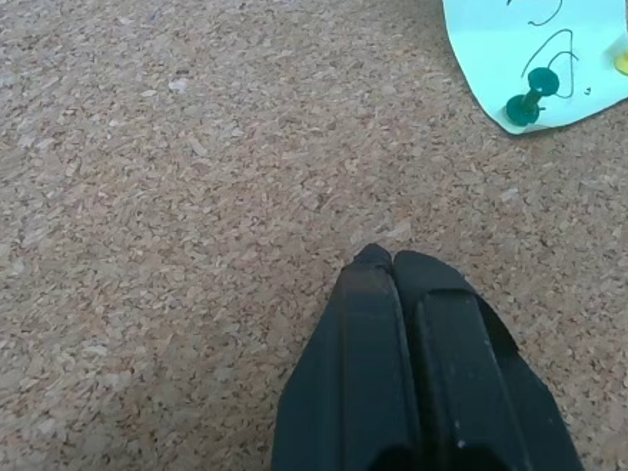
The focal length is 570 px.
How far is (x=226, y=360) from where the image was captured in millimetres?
96

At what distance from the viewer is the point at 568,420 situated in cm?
9.1

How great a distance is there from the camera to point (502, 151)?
12.1 cm

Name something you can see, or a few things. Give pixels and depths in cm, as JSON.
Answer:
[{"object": "green pin", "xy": [531, 99], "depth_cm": 11.9}]

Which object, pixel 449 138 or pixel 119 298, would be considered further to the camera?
pixel 449 138

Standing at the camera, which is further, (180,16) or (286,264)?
(180,16)

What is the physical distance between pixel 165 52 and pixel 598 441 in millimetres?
121

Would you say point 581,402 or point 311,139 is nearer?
point 581,402

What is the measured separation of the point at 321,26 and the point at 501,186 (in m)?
0.062

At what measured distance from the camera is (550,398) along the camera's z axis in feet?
0.216

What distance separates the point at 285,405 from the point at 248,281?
1.41 inches

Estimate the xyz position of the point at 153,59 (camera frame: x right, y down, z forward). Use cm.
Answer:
(-3.8, -4.1, 13.3)

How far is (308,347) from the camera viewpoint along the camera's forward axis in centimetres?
8.1

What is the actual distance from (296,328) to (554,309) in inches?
1.87

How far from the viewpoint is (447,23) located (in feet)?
0.444

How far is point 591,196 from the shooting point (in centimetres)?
11.5

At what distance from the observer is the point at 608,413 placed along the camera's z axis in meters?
0.092

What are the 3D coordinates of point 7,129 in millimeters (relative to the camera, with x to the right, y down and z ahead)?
(-65, -22, 121)
